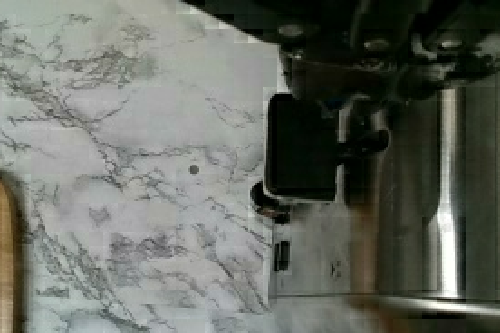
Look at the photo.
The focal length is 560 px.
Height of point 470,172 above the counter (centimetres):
18.1
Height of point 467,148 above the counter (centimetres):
18.2
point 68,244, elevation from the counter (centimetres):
0.0
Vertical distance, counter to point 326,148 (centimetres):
15.5
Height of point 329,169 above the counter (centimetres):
15.5
